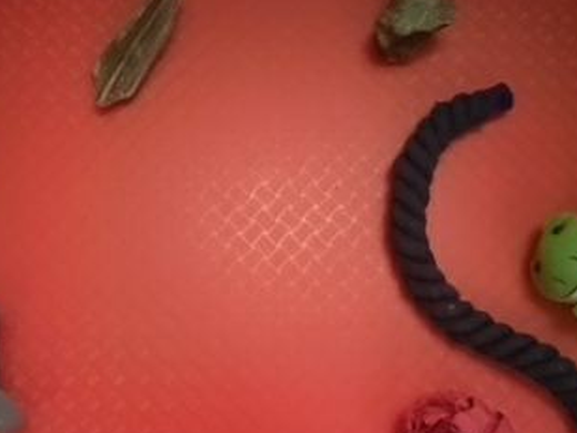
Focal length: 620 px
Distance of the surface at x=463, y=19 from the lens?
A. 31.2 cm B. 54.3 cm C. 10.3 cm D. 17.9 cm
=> A. 31.2 cm
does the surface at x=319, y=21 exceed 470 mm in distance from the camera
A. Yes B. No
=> B. No
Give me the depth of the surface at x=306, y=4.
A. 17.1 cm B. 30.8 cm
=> B. 30.8 cm
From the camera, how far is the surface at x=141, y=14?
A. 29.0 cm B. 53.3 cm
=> A. 29.0 cm
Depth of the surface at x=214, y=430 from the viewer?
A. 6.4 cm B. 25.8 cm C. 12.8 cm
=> B. 25.8 cm
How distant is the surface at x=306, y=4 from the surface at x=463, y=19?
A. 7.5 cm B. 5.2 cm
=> A. 7.5 cm
